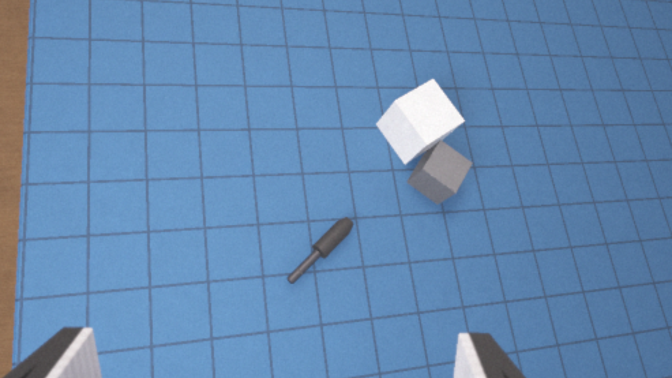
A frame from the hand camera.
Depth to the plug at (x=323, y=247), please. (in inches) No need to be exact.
about 14in

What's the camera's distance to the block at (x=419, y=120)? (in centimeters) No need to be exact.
about 38cm

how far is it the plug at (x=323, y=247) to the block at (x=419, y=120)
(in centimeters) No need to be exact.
about 12cm

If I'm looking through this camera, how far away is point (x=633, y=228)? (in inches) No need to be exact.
about 18in

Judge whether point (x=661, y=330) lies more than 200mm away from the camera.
yep

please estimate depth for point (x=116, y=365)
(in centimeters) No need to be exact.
about 31cm

